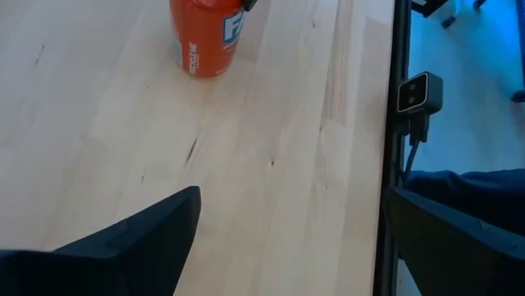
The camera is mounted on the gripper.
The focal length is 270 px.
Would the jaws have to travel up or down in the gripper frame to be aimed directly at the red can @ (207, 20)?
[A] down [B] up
[B] up
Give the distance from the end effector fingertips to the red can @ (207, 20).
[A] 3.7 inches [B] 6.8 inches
[B] 6.8 inches
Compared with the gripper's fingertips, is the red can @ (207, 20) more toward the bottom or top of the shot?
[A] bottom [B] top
[B] top
